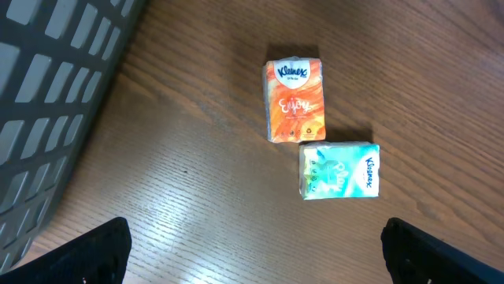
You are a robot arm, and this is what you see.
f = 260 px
What planar nudge makes the fingers point straight at the orange Kleenex pack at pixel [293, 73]?
Options: 36 mm to the right, 27 mm up | 36 mm to the left, 27 mm up | 36 mm to the left, 27 mm down | 36 mm to the right, 27 mm down
36 mm to the right, 27 mm up
Can you tell me the distance from the gripper's fingers to the green packet?
Options: 163 mm | 249 mm | 106 mm
163 mm
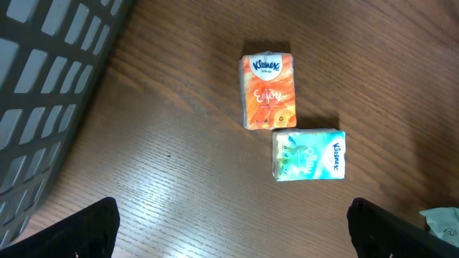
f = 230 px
What planar nudge makes the fingers point straight at the orange Kleenex pack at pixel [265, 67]?
Options: 34 mm to the left, 26 mm up | 34 mm to the right, 26 mm down | 34 mm to the right, 26 mm up | 34 mm to the left, 26 mm down
34 mm to the right, 26 mm up
Can you tell me the distance from the gripper's fingers to the pale green packet?
Options: 163 mm | 451 mm | 271 mm | 751 mm
163 mm
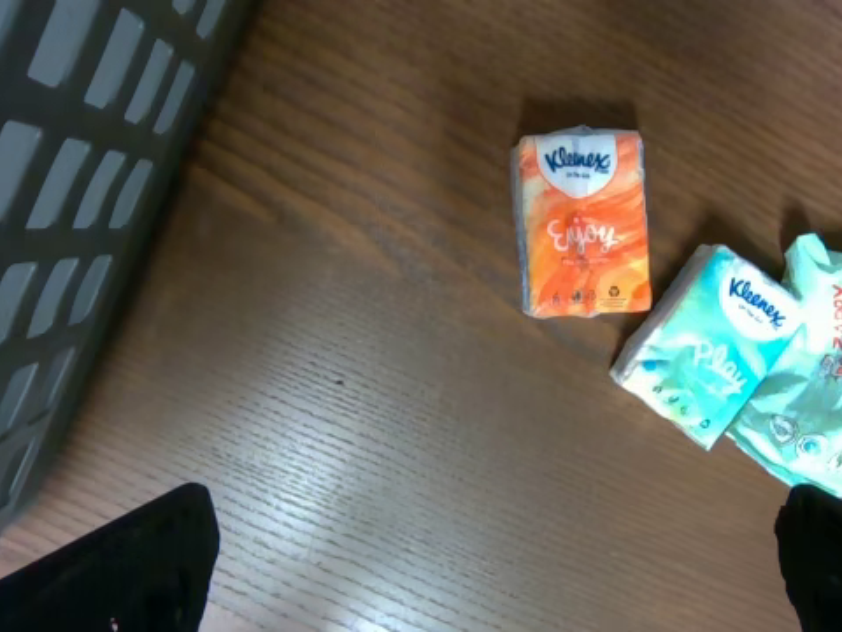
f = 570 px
What planar nudge makes the fingers point straight at the orange Kleenex pack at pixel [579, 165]?
Options: 36 mm to the left, 26 mm up | 36 mm to the right, 26 mm down | 36 mm to the right, 26 mm up | 36 mm to the left, 26 mm down
36 mm to the right, 26 mm up
Can you tell me the distance from the gripper's fingers to the mint wipes pouch at pixel [806, 429]?
Options: 206 mm | 434 mm
206 mm
